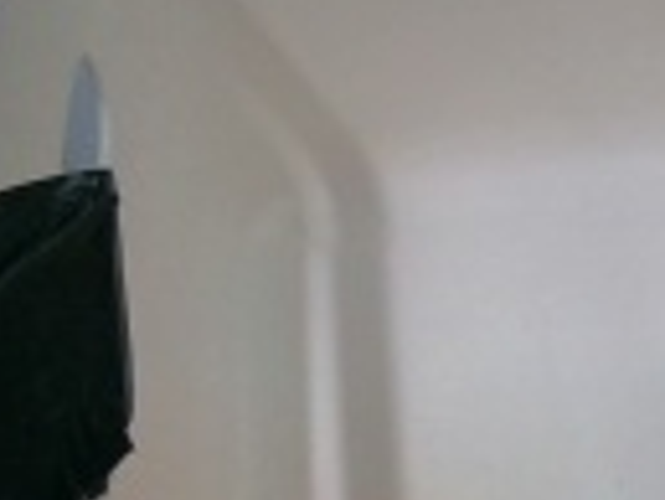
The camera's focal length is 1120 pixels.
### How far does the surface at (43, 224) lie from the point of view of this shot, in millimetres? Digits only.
81

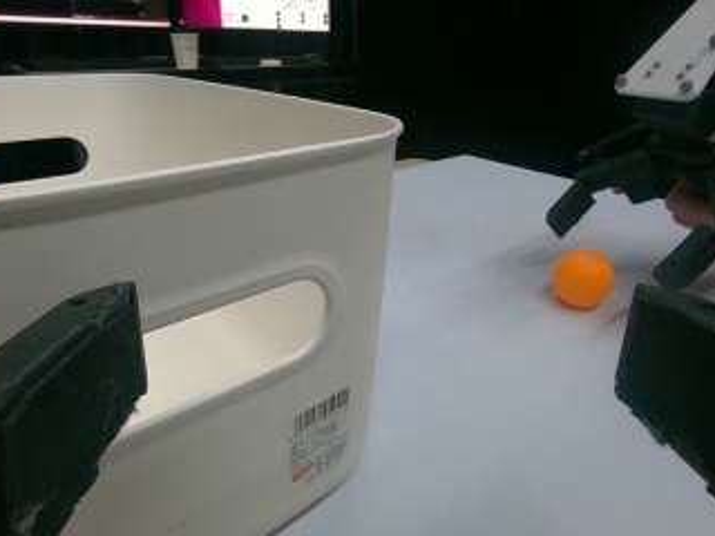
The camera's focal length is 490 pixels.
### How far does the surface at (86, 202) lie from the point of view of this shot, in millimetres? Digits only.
94

